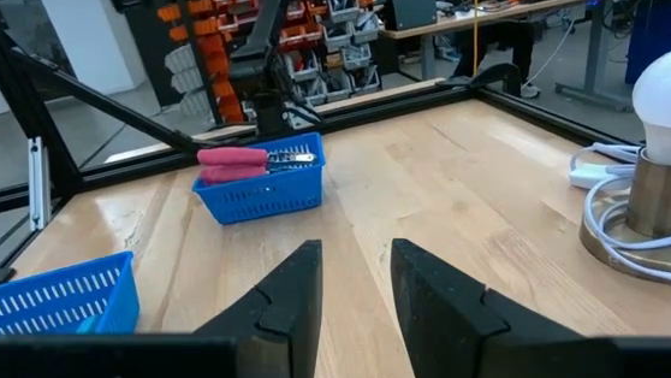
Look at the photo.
Comparing the surface at x=189, y=45 and the surface at x=15, y=66, the more distant object is the surface at x=189, y=45.
The surface at x=156, y=206 sits 54.5cm from the camera.
The surface at x=131, y=282 is at a depth of 32.7cm.
Measured in 3D, the distance from the surface at x=156, y=206 to the surface at x=342, y=278 is 33.4cm.
The surface at x=91, y=145 lies at roughly 308.7cm from the camera.
Seen from the camera, the surface at x=342, y=278 lies at a depth of 34.4cm.
